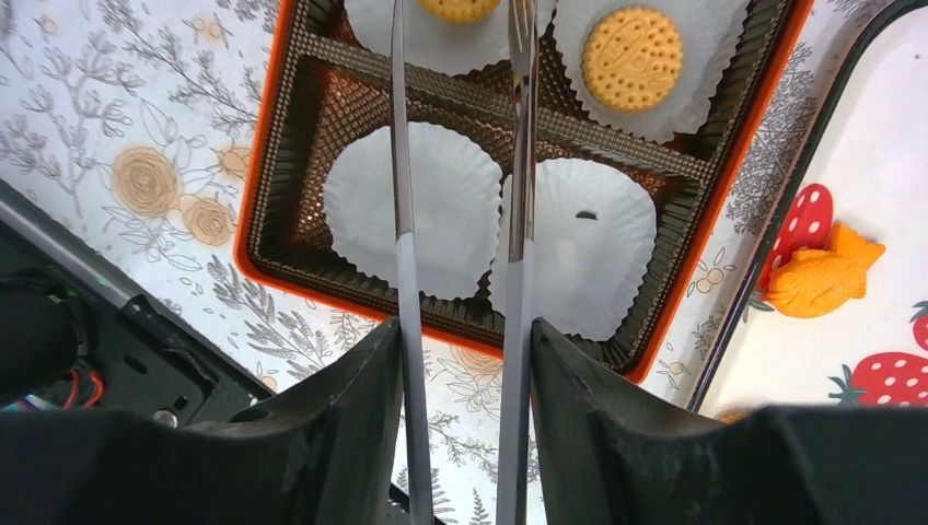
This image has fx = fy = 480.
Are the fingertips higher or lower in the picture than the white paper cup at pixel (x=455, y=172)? lower
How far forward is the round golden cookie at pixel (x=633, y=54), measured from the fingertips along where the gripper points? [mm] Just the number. 141
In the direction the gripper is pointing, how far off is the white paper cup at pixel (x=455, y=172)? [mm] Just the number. 113
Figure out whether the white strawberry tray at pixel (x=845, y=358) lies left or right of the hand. right
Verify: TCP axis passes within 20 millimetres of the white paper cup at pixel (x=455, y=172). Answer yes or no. no
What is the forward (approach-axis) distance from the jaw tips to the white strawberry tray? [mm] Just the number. 52
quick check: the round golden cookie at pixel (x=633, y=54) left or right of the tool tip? right
